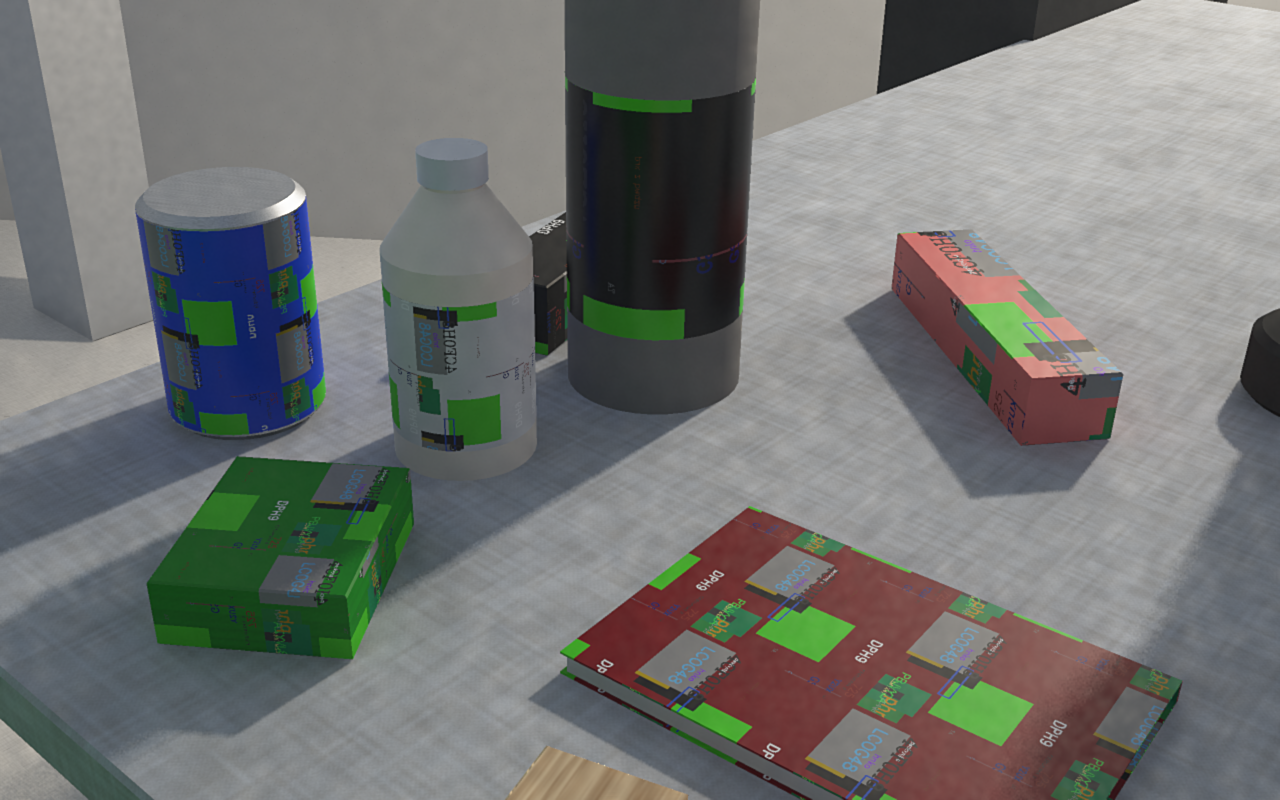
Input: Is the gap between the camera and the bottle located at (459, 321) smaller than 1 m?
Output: Yes
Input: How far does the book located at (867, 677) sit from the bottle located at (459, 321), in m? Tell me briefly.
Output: Roughly 0.223 m in a straight line.
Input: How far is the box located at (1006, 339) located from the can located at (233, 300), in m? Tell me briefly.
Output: Close to 0.361 m.
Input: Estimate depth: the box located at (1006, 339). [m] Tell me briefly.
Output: Roughly 0.670 m.
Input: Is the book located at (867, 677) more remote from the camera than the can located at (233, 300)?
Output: No
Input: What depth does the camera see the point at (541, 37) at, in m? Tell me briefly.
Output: It's roughly 2.738 m from the lens.
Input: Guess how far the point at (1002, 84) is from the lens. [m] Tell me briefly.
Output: The depth is 1.210 m.
